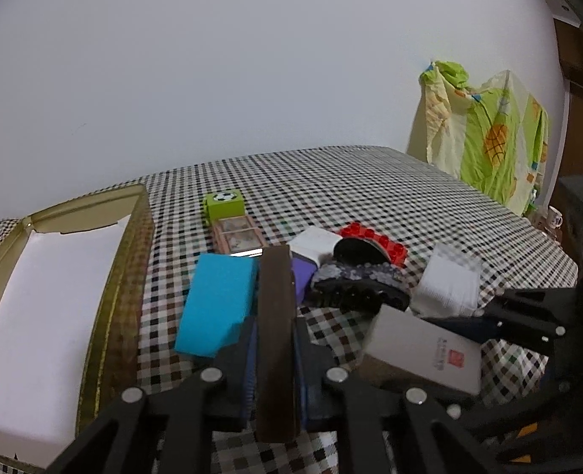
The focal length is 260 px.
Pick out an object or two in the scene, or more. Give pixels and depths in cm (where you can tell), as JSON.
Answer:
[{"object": "bright green patterned cloth", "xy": [489, 135]}, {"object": "cyan block", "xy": [217, 301], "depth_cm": 12.9}, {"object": "green cube", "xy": [224, 207], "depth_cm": 24.9}, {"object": "long dark brown block", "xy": [277, 335], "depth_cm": 10.9}]

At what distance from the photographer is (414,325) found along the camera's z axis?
0.132m

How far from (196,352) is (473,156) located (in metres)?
0.853

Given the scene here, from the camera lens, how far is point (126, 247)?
164 millimetres

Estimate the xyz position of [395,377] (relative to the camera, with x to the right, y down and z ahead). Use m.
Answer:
(0.053, 0.069, 0.109)

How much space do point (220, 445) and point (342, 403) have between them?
0.257 ft

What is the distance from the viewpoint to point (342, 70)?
48.6 cm

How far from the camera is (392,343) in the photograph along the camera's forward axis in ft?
0.397

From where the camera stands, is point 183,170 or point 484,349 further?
point 183,170

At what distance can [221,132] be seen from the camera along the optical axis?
45.9 cm

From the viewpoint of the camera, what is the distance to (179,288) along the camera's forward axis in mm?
188

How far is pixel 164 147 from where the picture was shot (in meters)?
0.422

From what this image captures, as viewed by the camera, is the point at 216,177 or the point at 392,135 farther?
the point at 392,135

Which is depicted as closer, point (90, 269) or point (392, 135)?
point (90, 269)

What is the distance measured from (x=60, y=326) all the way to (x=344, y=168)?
17.86 inches

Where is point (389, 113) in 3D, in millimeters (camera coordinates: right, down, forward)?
(260, -327, 597)

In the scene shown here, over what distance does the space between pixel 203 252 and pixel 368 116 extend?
54.2 centimetres

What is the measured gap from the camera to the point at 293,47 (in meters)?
0.419
